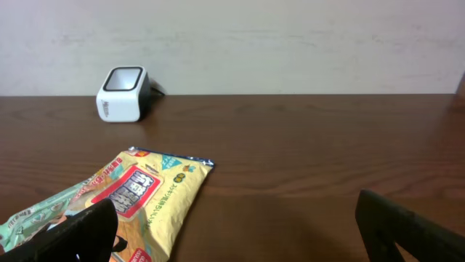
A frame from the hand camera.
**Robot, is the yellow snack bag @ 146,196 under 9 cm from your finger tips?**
no

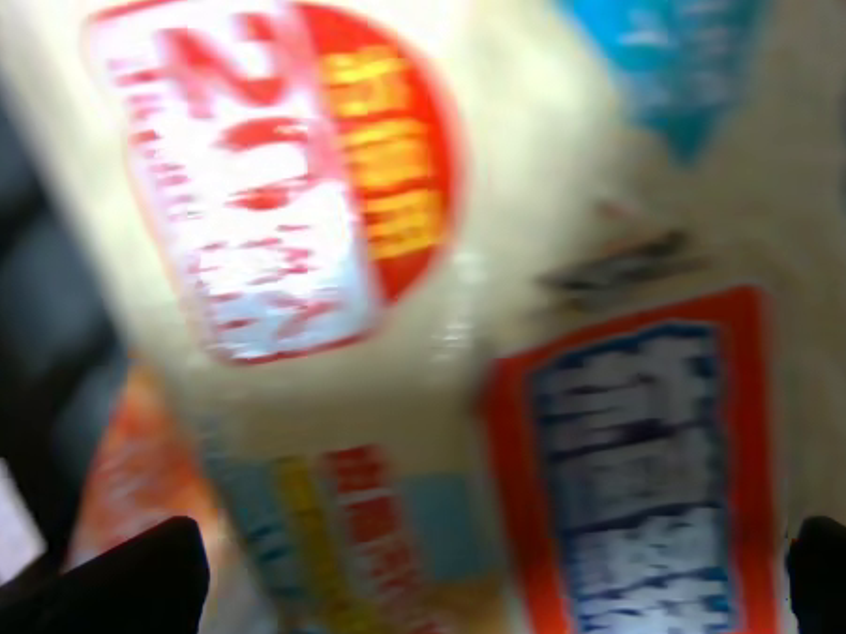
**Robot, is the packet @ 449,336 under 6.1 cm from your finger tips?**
yes

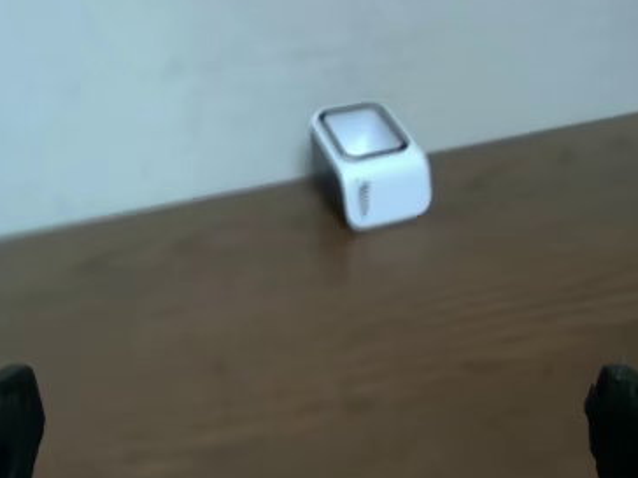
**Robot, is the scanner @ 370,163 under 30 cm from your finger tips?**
no

